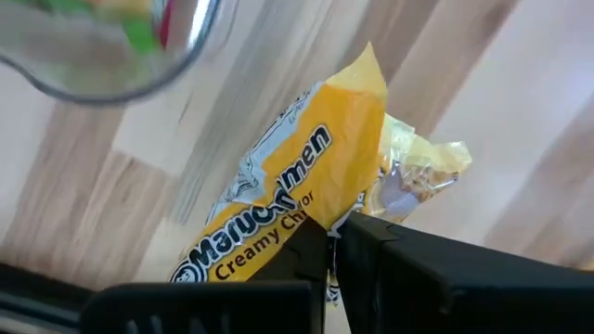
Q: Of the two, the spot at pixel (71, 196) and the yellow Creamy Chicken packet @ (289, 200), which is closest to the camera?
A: the yellow Creamy Chicken packet @ (289, 200)
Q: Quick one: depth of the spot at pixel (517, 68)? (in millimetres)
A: approximately 189 mm
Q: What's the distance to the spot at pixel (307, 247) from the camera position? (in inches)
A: approximately 2.9 in
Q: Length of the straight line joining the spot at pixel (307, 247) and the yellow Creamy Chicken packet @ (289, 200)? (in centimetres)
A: approximately 2.9 cm
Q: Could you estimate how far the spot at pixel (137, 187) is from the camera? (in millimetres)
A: approximately 181 mm
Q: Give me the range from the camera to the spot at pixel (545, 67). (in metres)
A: approximately 0.191 m
